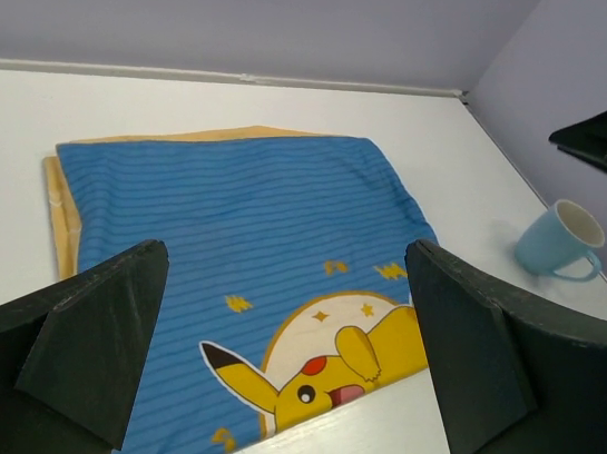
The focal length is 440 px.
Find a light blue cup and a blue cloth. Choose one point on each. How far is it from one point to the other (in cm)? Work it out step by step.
Light blue cup: at (566, 234), depth: about 59.3 cm
Blue cloth: at (252, 217), depth: about 53.3 cm
Offset in the image plane: about 42.4 cm
Depth offset = 59.3 - 53.3 = 6.0 cm
Straight-line distance = sqrt(offset in the image plane^2 + depth offset^2) = sqrt(42.4^2 + 6.0^2) = 42.8 cm
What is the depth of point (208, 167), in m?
0.557
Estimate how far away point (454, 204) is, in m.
0.709
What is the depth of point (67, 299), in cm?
9.1
